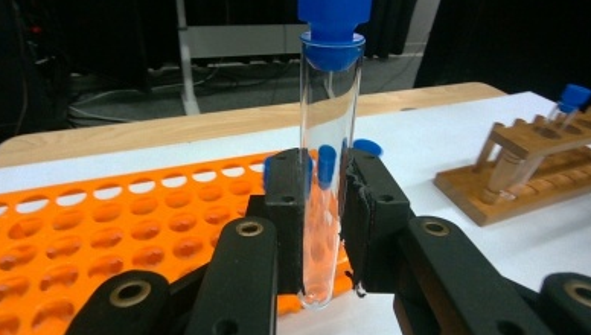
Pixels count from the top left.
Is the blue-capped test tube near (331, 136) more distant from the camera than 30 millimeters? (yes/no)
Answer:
yes
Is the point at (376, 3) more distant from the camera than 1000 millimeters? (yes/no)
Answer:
yes
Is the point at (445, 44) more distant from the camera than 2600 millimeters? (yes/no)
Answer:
no
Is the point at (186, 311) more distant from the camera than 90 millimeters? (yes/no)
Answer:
no
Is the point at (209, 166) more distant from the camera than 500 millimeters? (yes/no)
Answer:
no
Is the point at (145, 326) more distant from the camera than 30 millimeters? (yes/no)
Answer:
yes
